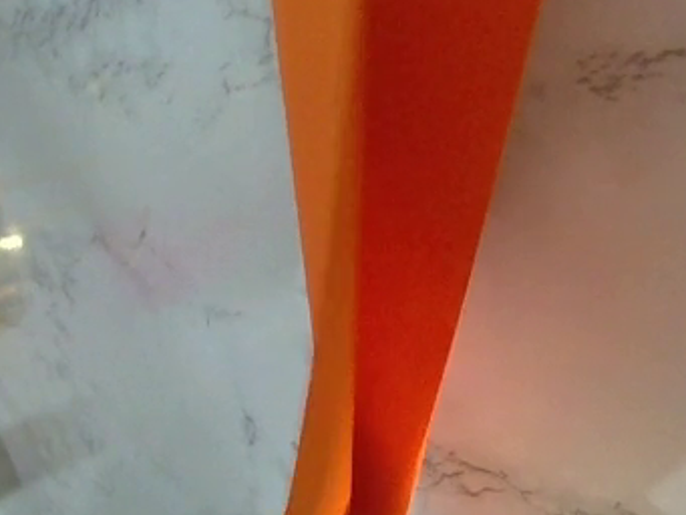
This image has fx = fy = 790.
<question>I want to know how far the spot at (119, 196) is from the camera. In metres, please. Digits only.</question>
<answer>0.262</answer>
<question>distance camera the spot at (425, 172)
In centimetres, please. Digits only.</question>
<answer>12.2</answer>
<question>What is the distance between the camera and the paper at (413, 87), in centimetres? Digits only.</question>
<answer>11.8</answer>
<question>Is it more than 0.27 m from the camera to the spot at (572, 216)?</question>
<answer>No</answer>
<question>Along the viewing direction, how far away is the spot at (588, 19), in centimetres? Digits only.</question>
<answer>10.8</answer>
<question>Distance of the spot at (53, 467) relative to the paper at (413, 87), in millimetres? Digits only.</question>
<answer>465</answer>
